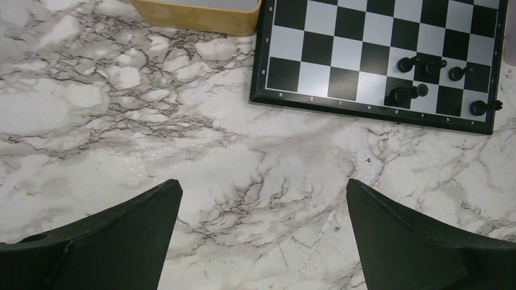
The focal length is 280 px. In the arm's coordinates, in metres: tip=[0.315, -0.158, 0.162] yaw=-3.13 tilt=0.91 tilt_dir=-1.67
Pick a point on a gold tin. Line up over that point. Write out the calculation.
Gold tin: at (194, 18)
Spot straight below the gripper: (248, 172)
Error right in the picture ≈ -0.051 m
Error up in the picture ≈ 0.144 m
Picture right, in the arm's axes = (cos(yaw), sin(yaw)) = (cos(-3.13), sin(-3.13)) = (-1.000, -0.012)
Picture up, in the arm's axes = (-sin(yaw), cos(yaw)) = (0.012, -1.000)
Move = error right × picture right + error up × picture up = -0.051 × (-1.000, -0.012) + 0.144 × (0.012, -1.000) = (0.053, -0.143) m
Goal = tip + move = (0.315, -0.158) + (0.053, -0.143) = (0.368, -0.301) m
Length of the move = √(0.053² + (-0.143)²) = 0.153 m
Lined up already (within 0.02 m)? 0.153 ≥ 0.02, so no
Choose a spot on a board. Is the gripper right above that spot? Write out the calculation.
Board: at (381, 56)
Spot straight below the gripper: (248, 172)
Error right in the picture ≈ 0.139 m
Error up in the picture ≈ 0.122 m
Picture right, in the arm's axes = (cos(yaw), sin(yaw)) = (cos(-3.13), sin(-3.13)) = (-1.000, -0.012)
Picture up, in the arm's axes = (-sin(yaw), cos(yaw)) = (0.012, -1.000)
Move = error right × picture right + error up × picture up = 0.139 × (-1.000, -0.012) + 0.122 × (0.012, -1.000) = (-0.138, -0.124) m
Goal = tip + move = (0.315, -0.158) + (-0.138, -0.124) = (0.177, -0.282) m
Length of the move = √((-0.138)² + (-0.124)²) = 0.186 m
Lined up (within 0.02 m)? 0.186 ≥ 0.02, so no
